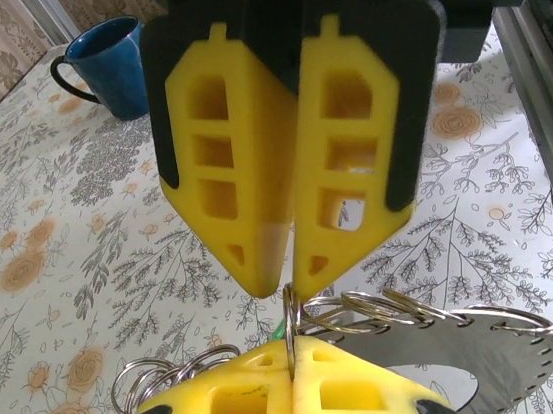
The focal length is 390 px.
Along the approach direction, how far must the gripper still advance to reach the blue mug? 356 mm in the pointing direction.
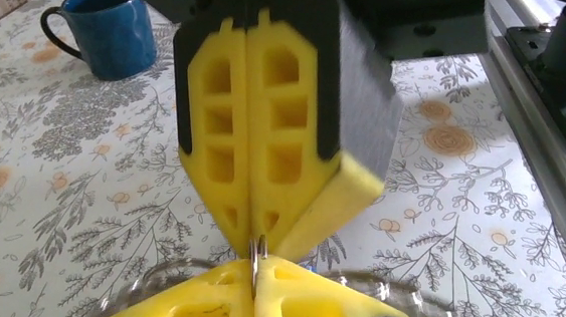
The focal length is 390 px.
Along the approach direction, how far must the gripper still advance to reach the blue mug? 342 mm in the pointing direction.
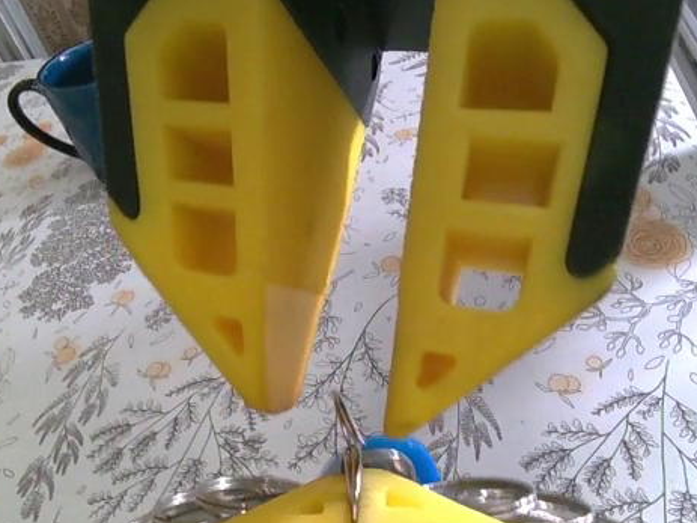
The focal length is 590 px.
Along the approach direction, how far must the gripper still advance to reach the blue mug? 339 mm in the pointing direction.
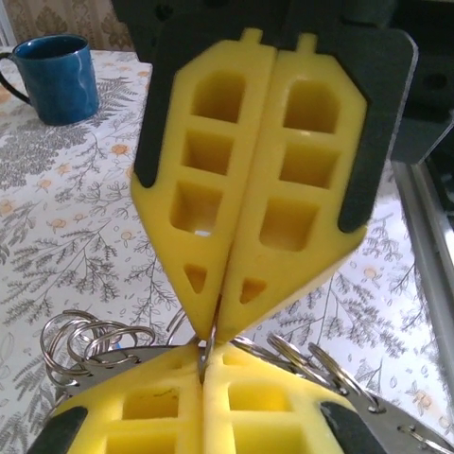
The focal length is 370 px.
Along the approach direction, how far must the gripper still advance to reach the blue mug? 377 mm in the pointing direction.
